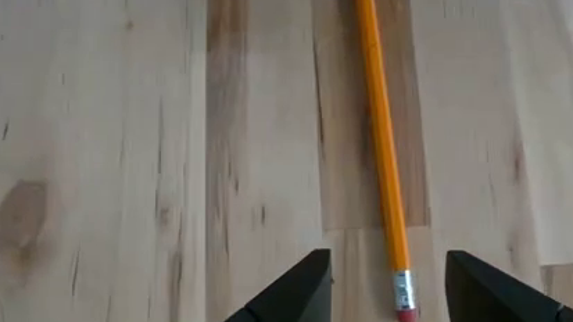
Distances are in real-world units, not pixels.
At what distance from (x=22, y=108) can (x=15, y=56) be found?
2.3cm

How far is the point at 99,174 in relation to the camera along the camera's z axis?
0.599ft

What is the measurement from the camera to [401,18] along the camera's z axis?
7.88 inches

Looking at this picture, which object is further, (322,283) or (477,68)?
(477,68)

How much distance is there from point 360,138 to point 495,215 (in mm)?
65

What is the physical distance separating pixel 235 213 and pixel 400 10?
0.115m

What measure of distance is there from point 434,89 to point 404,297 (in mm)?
89

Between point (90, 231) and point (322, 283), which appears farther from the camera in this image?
point (90, 231)

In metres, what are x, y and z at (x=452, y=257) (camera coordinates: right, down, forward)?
(0.038, 0.022, 0.097)

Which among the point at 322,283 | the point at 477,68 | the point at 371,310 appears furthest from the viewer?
the point at 477,68

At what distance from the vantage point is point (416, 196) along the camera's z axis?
7.00 inches

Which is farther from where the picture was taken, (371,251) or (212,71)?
(212,71)

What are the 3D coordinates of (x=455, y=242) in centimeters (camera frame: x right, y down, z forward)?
(6.8, 3.2, 17.2)

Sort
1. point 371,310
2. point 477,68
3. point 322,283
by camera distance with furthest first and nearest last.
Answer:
point 477,68 > point 371,310 > point 322,283

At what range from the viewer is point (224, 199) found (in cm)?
17.9

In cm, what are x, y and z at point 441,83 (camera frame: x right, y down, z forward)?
(6.8, -3.4, 19.1)

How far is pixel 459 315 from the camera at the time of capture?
0.290ft

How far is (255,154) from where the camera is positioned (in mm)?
184

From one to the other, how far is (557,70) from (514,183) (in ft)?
0.196

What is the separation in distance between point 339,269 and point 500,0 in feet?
0.474

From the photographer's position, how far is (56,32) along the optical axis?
0.654ft

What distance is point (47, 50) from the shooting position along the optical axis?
0.197m

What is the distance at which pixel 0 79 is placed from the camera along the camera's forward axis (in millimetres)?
194
